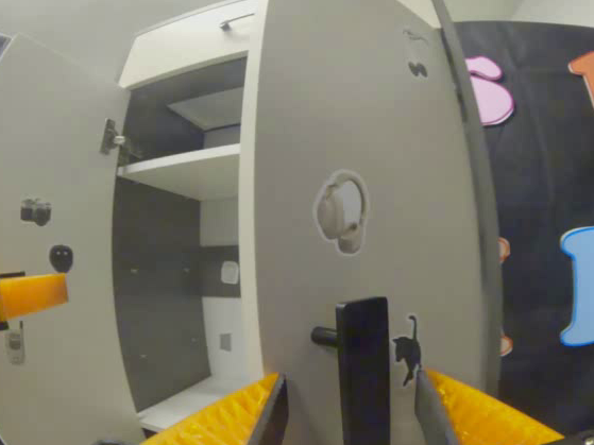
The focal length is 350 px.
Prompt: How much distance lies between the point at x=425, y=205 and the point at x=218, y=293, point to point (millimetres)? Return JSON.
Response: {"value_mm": 560}

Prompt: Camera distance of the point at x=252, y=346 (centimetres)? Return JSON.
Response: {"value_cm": 14.2}

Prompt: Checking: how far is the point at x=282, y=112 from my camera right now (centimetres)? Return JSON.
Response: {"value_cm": 16.9}

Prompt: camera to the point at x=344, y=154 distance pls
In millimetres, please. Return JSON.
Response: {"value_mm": 195}

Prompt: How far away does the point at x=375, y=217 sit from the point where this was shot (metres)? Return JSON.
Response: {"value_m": 0.203}

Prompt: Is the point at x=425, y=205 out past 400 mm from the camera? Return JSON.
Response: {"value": false}

